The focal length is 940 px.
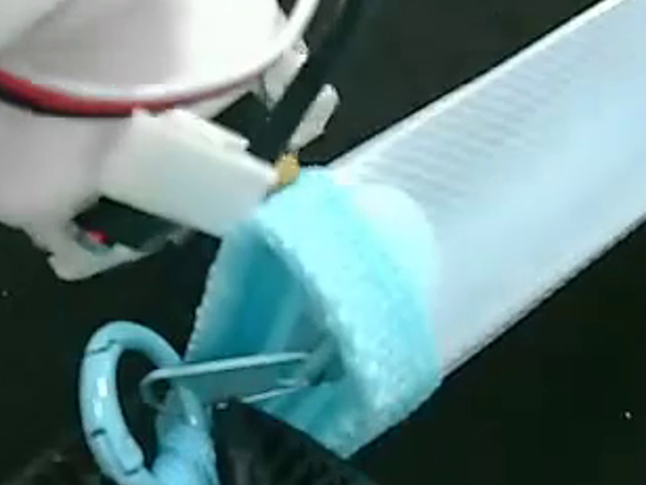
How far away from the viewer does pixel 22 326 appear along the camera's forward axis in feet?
0.69

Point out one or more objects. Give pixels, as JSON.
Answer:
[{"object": "teal zipper pull ring", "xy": [137, 414]}]

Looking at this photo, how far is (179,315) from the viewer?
0.729ft

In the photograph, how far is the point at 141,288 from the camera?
8.76 inches

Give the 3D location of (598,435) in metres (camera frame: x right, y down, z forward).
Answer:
(0.070, 0.049, 0.239)

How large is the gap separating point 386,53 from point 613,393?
0.11m

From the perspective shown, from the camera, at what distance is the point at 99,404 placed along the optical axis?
123mm

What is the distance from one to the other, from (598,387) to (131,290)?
0.12 meters

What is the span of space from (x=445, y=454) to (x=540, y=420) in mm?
29

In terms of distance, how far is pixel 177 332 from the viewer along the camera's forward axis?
0.724 ft

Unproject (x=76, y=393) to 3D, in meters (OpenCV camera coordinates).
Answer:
(-0.055, 0.033, 0.206)

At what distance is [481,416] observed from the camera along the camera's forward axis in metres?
0.23

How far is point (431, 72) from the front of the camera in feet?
0.91

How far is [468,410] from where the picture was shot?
0.756ft

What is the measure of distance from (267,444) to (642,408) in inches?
6.08
